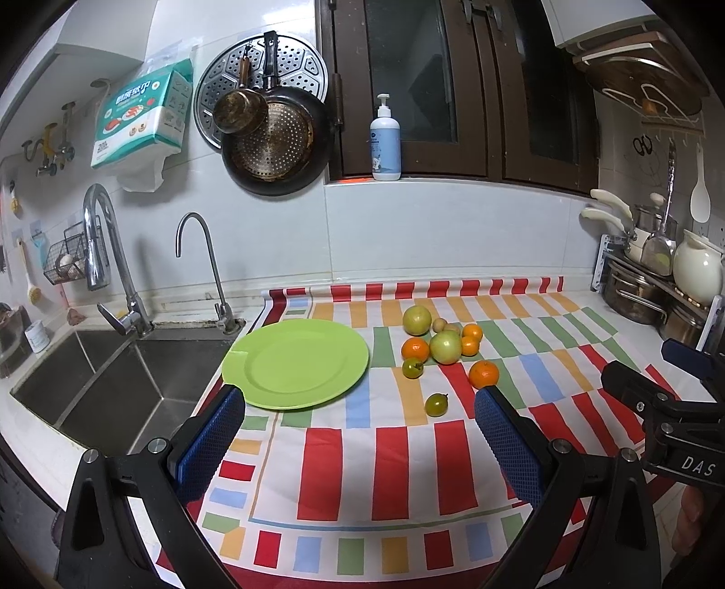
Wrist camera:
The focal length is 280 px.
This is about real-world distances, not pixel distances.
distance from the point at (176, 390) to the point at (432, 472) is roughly 65.4 centimeters
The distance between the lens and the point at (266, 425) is 30.4 centimeters.
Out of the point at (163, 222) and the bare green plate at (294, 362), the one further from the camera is the point at (163, 222).
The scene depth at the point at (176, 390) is 58.9 centimeters.
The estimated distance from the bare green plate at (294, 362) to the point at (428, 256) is 35.5 centimeters.
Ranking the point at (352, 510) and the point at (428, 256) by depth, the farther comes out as the point at (428, 256).
